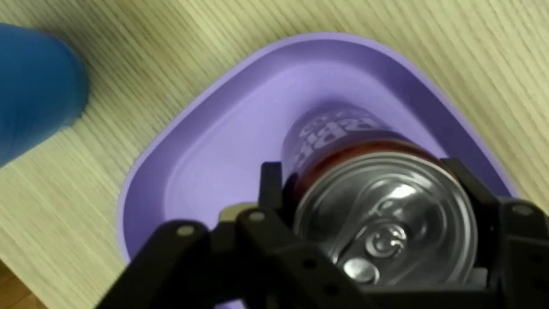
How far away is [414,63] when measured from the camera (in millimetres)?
229

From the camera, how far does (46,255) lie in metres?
0.283

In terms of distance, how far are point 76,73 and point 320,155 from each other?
15.3 centimetres

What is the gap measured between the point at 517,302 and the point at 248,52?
183 mm

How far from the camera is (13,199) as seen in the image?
274mm

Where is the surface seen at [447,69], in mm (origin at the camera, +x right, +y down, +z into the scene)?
(88, -43, 228)

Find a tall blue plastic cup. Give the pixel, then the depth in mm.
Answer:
(13, 79), 178 mm

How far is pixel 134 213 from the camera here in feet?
0.795

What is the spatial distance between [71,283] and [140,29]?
16.4cm

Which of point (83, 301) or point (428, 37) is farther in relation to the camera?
point (83, 301)

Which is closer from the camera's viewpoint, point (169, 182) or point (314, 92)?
point (314, 92)

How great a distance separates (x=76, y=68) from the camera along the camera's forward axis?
23.8 cm

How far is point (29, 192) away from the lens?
10.71 inches

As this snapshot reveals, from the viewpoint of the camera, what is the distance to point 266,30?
23.2cm

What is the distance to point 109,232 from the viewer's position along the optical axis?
0.274m

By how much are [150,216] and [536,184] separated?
0.684ft

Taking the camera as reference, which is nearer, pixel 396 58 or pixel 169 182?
pixel 396 58

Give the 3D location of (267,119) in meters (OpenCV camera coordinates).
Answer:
(-0.003, -0.019, 0.242)
